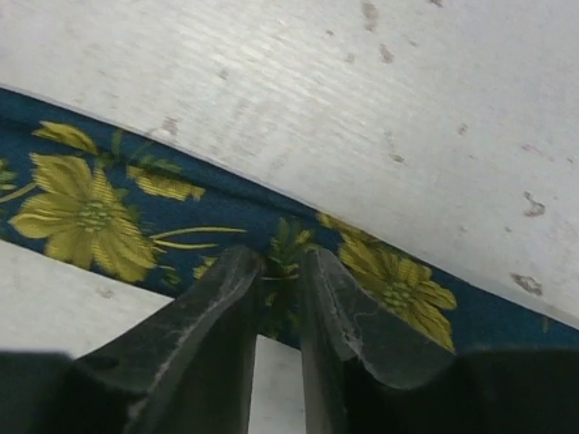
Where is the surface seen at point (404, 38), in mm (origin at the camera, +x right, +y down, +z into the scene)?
(36, -55, 173)

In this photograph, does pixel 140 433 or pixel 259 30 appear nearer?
pixel 140 433

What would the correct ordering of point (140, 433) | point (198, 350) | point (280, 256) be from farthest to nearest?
point (280, 256), point (198, 350), point (140, 433)

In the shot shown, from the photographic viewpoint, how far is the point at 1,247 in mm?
182

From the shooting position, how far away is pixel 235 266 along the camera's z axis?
0.125 m

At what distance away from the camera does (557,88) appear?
17.3 centimetres

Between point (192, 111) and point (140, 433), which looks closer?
point (140, 433)

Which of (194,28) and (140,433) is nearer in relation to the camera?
(140,433)

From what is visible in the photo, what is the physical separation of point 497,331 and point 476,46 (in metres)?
0.088

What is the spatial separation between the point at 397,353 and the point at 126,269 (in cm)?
12.0

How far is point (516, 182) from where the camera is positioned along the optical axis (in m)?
0.175

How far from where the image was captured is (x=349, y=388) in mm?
64

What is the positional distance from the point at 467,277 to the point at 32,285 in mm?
139

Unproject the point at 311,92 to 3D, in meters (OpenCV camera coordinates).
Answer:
(0.007, -0.039, 0.175)

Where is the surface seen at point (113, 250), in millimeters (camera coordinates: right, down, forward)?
(-55, 10, 178)

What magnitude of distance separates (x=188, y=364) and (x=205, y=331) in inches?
0.57

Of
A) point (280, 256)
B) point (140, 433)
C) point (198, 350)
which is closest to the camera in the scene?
point (140, 433)

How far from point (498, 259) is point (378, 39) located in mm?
78

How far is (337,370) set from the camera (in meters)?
0.076

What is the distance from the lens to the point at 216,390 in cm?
8.5

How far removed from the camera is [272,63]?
0.575ft

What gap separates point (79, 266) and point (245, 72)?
0.080 metres

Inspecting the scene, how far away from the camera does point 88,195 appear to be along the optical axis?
0.175m
